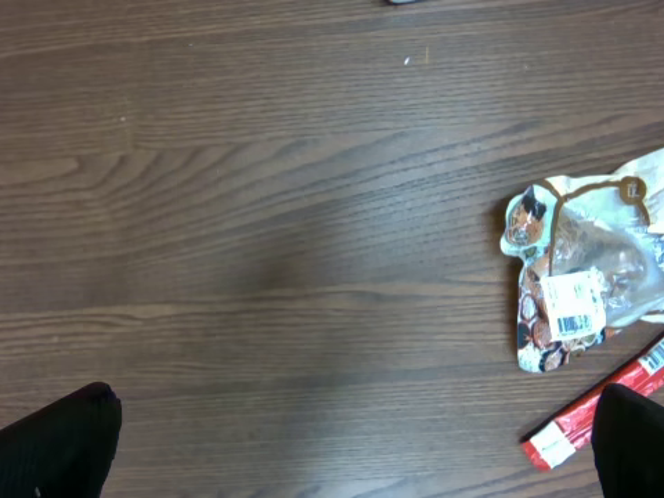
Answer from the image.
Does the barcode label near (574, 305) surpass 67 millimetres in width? No
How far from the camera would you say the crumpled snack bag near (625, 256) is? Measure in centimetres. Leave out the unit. 34.2
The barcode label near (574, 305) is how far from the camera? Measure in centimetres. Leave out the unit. 33.9
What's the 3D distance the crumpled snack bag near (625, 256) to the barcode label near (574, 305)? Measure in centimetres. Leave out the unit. 5.5
